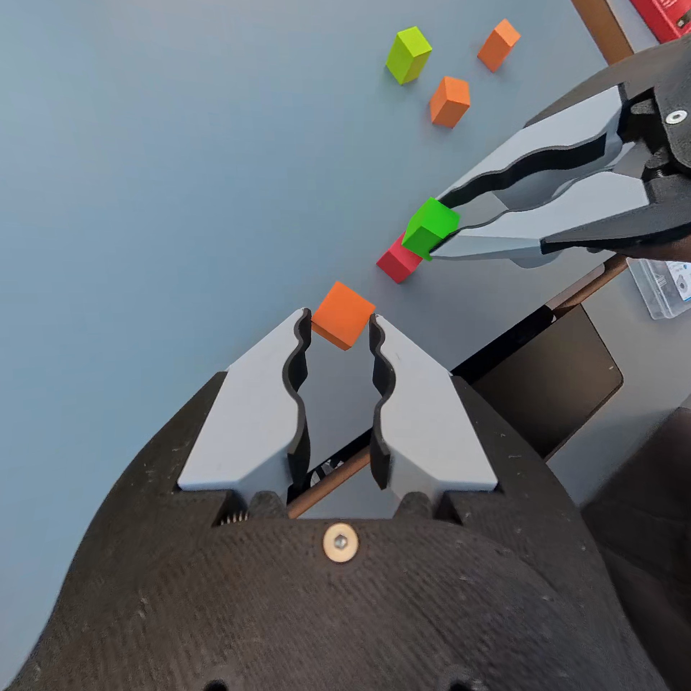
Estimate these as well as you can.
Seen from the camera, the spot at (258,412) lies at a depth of 0.080 m.
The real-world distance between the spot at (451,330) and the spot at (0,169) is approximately 0.331 m.
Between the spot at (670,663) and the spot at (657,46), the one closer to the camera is the spot at (657,46).
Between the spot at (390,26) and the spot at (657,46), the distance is 0.258 m.
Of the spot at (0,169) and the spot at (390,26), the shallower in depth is the spot at (0,169).
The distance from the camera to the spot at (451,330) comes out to 0.255 m.
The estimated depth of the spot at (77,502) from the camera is 0.165 m.
